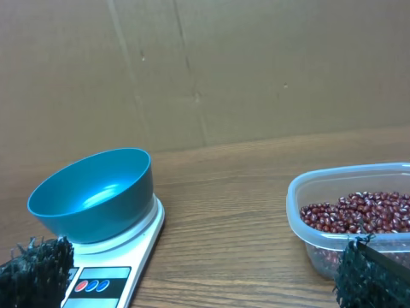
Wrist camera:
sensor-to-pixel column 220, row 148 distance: 25 in
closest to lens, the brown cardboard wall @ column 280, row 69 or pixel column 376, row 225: pixel column 376, row 225
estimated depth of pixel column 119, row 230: 14 in
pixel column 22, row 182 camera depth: 28 in
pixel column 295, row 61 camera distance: 21 in
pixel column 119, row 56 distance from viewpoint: 24 in
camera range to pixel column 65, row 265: 4 in
